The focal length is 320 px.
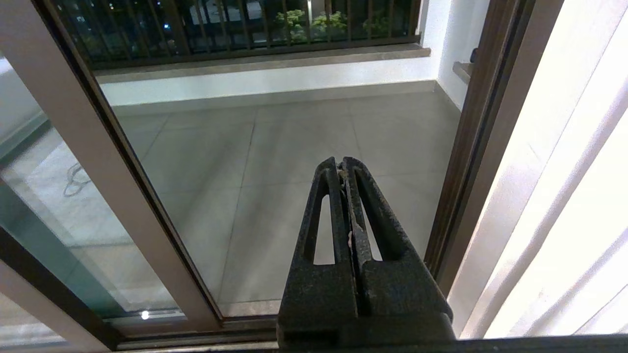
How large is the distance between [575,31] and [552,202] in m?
0.18

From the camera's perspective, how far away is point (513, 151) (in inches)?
15.82

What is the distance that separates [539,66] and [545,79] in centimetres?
1.5

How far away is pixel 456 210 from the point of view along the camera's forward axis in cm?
56.2

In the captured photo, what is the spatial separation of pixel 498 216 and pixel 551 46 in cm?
23.5

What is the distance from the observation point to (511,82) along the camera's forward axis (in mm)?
375

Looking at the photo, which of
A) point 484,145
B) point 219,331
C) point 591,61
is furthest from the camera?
point 219,331

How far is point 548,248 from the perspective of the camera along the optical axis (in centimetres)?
38.7

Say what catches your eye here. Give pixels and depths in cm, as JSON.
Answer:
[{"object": "pale curtain", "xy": [563, 195], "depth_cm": 34.6}]

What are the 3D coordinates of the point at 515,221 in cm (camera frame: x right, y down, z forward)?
(27.3, 6.0, 42.4)

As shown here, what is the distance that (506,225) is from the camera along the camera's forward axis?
0.44m

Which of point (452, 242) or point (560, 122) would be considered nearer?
point (560, 122)

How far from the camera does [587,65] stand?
0.29 metres

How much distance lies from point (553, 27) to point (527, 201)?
20.3 centimetres

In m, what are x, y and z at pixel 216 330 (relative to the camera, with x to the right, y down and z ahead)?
(-0.312, 0.486, 0.993)

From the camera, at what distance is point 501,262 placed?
1.546ft

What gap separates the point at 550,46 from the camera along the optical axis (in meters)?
0.32

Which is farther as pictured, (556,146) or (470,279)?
(470,279)
